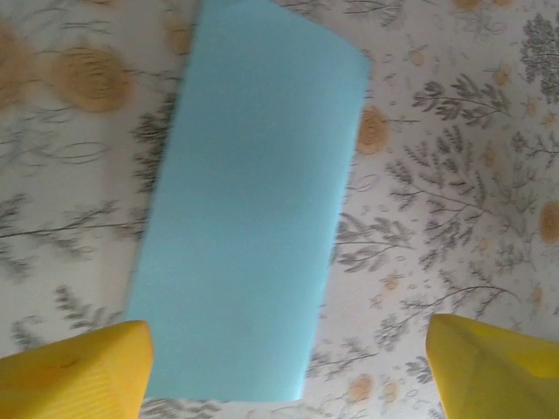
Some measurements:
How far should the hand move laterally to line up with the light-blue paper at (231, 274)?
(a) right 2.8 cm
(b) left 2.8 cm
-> b
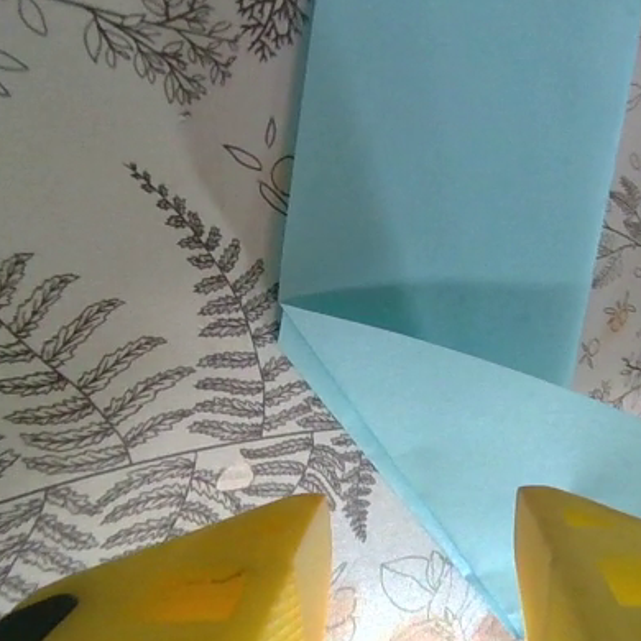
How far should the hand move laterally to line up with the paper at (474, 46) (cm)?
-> Right 1.1 cm.
